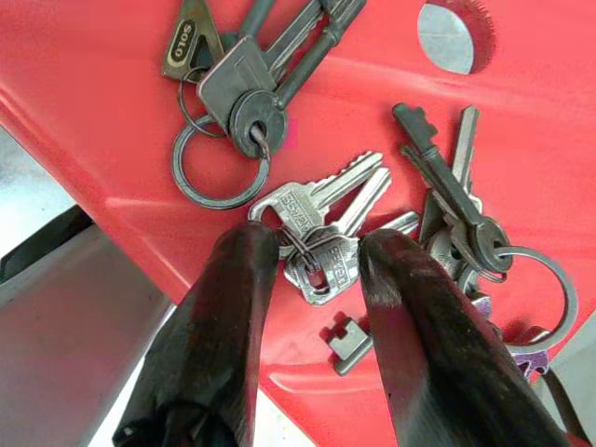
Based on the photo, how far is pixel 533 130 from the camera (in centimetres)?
14.2

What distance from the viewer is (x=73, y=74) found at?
96 millimetres

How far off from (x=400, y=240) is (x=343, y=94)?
5.6 centimetres

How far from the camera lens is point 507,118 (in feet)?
0.455

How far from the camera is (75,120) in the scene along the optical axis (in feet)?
0.319

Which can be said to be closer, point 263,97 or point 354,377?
point 263,97

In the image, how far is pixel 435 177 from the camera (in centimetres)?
12.3

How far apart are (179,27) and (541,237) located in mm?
148

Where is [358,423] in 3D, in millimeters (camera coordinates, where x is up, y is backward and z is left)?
(-71, -132, -21)

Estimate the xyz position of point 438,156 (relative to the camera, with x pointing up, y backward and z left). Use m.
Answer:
(0.020, -0.122, -0.045)

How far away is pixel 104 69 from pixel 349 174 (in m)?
0.074

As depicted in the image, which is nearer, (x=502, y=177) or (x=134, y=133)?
(x=134, y=133)

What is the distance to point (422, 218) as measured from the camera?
0.426 ft

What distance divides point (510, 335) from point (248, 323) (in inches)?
5.04

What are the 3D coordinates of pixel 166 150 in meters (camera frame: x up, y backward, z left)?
(0.019, -0.105, 0.037)

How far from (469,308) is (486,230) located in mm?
64

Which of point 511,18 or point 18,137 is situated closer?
point 18,137

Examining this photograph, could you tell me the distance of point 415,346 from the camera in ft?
0.206

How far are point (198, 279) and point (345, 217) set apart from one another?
0.059 meters

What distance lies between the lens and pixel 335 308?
124 mm

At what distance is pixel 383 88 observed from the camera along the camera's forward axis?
123 mm
